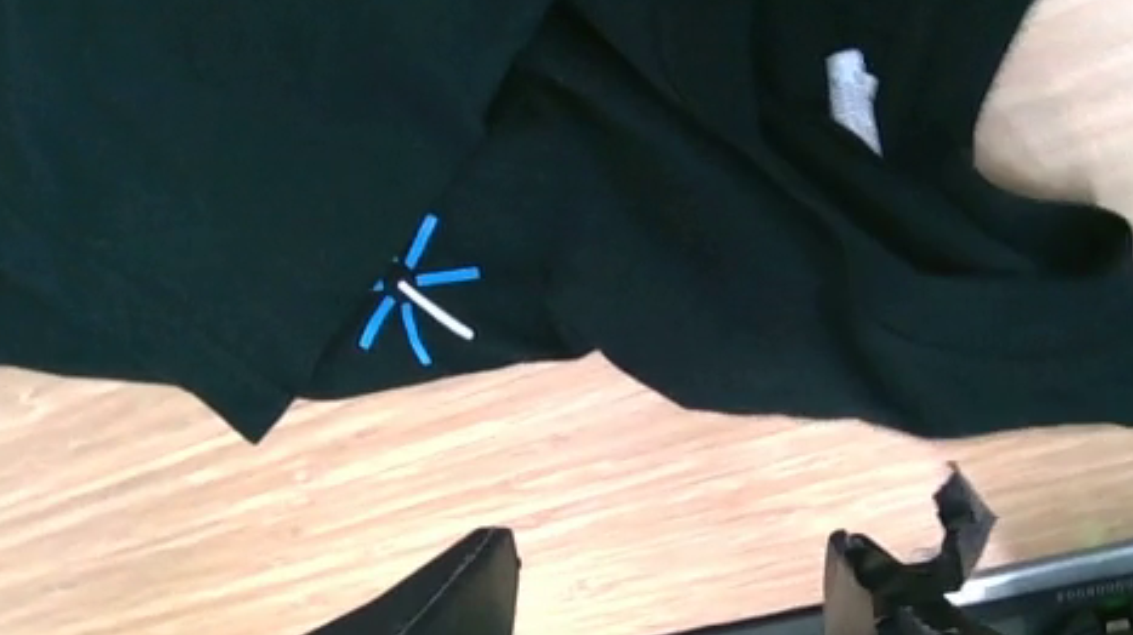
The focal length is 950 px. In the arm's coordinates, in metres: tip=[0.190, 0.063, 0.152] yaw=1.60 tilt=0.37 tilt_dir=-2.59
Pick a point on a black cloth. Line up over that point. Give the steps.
Black cloth: pixel (229, 98)
Where the gripper would land: (756, 273)
Error right in the picture ~ -0.147 m
Error up in the picture ~ 0.034 m
Picture right, in the arm's axes = (cos(yaw), sin(yaw)) = (cos(1.60), sin(1.60)) = (-0.029, 1.000)
Picture up, in the arm's axes = (-sin(yaw), cos(yaw)) = (-1.000, -0.029)
Move = error right * picture right + error up * picture up = -0.147 * (-0.029, 1.000) + 0.034 * (-1.000, -0.029) = (-0.030, -0.148) m
Target = tip + move = (0.190, 0.063) + (-0.030, -0.148) = (0.160, -0.085) m
Length of the move = sqrt((-0.030)**2 + (-0.148)**2) = 0.151 m
Lined up to begin with (within 0.02 m)? 0.151 >= 0.02, so no
